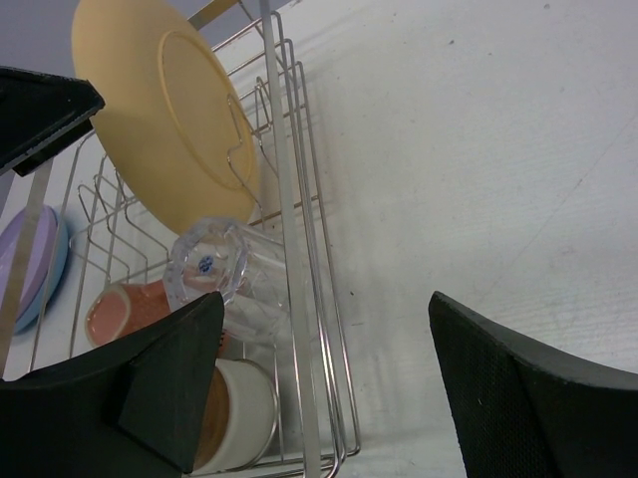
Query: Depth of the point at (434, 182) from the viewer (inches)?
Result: Roughly 12.2 in.
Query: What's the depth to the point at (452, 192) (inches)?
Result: 11.8 in, roughly.
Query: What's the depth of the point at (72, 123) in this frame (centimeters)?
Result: That's 19.1 cm.
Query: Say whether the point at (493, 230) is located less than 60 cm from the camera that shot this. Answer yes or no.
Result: Yes.
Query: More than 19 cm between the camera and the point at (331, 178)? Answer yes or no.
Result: Yes.
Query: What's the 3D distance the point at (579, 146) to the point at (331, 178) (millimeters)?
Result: Looks like 195 mm.
